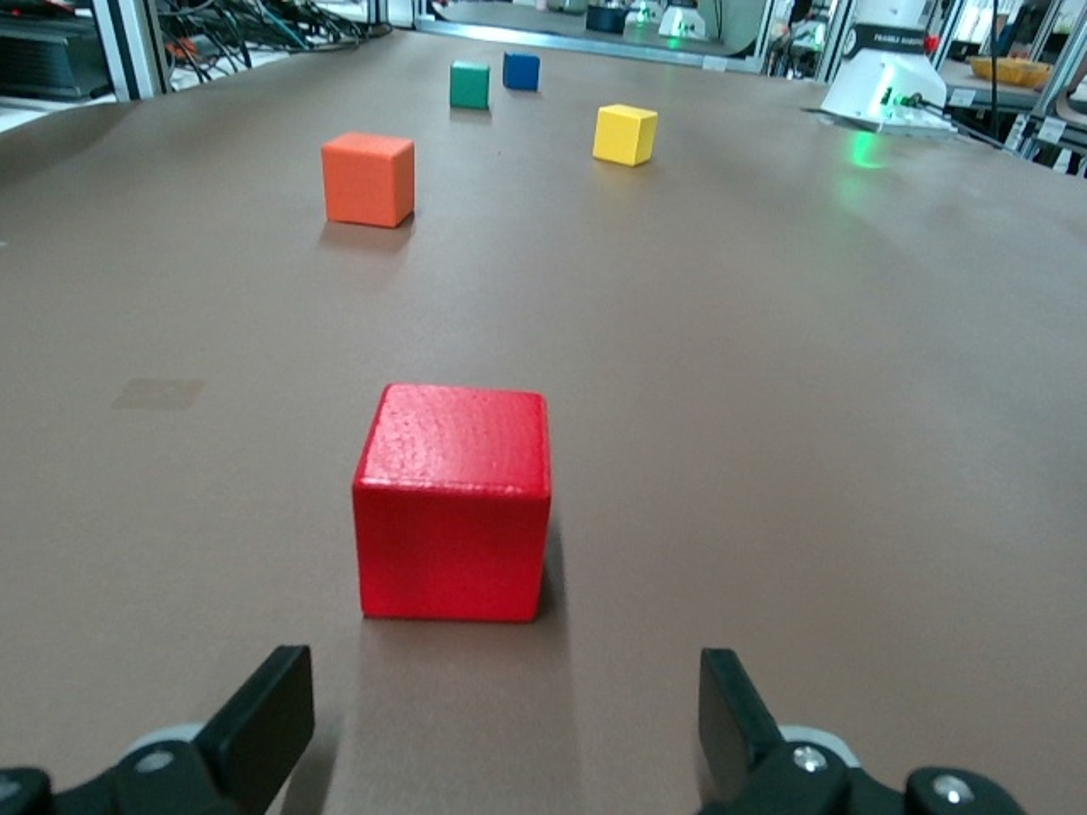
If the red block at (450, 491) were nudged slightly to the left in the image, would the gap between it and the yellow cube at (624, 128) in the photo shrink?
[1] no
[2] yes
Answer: [1] no
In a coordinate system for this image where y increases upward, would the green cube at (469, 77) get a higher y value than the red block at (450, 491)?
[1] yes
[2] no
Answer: [1] yes
